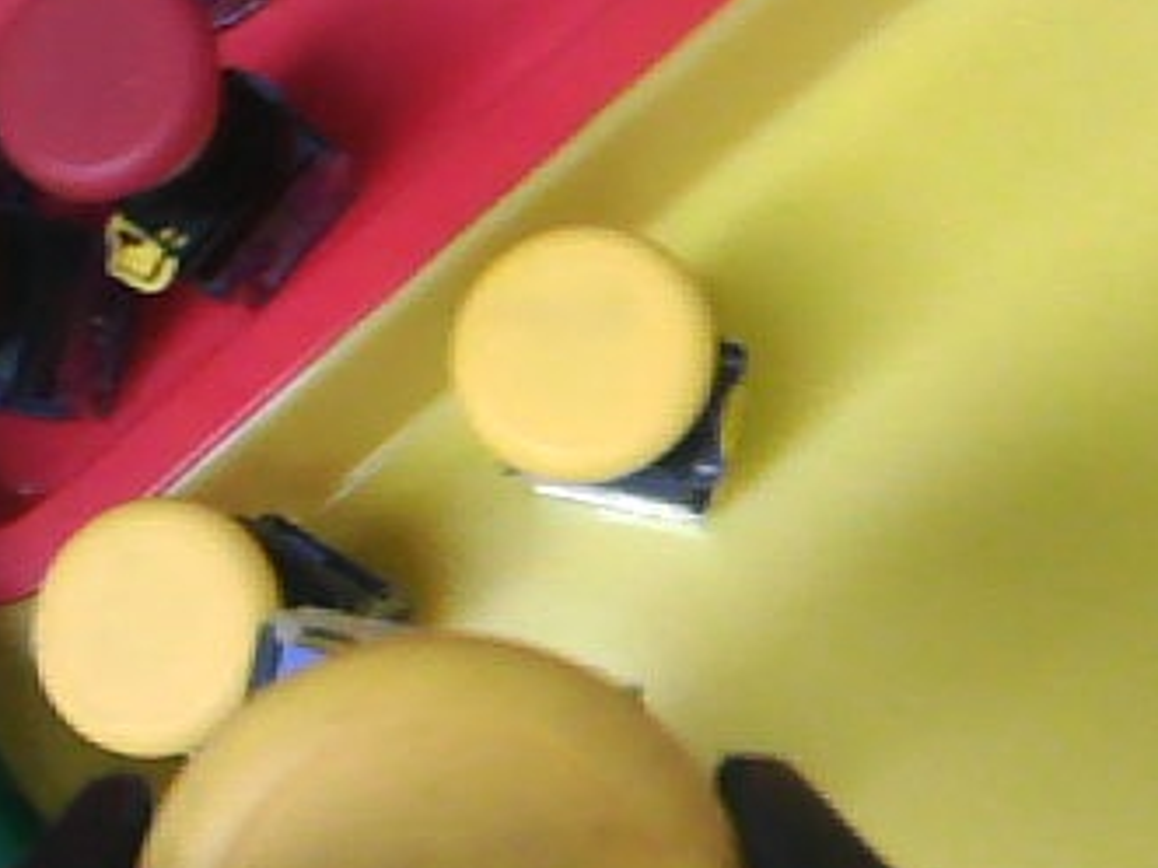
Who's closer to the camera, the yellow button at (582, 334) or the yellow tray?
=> the yellow button
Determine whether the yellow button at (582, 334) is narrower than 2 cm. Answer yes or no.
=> no
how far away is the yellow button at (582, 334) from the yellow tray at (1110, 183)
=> 12.1 cm
